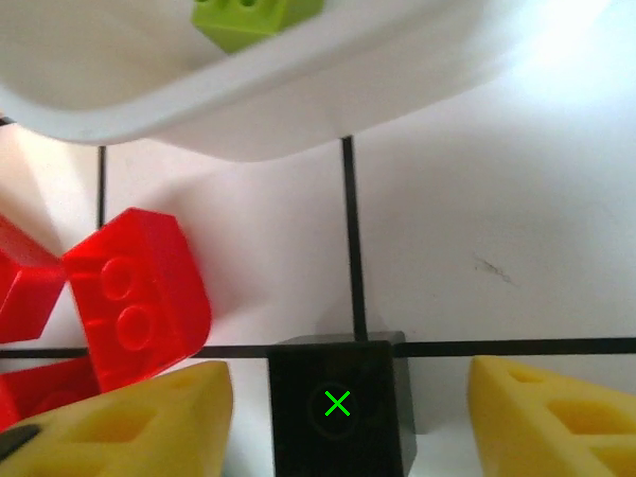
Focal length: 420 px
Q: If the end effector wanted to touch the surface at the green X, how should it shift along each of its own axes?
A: left by 0.2 centimetres, down by 0.4 centimetres and back by 0.3 centimetres
